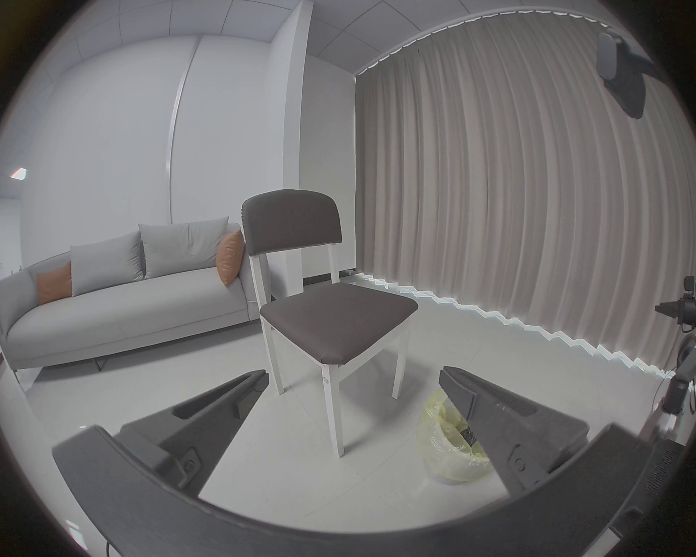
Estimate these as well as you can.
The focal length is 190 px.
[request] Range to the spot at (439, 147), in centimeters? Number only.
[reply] 140.5
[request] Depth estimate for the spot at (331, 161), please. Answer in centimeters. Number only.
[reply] 199.1
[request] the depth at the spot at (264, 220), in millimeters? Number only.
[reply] 535
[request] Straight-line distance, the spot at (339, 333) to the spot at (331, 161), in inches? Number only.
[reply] 86.4
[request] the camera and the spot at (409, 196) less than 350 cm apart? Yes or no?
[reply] Yes
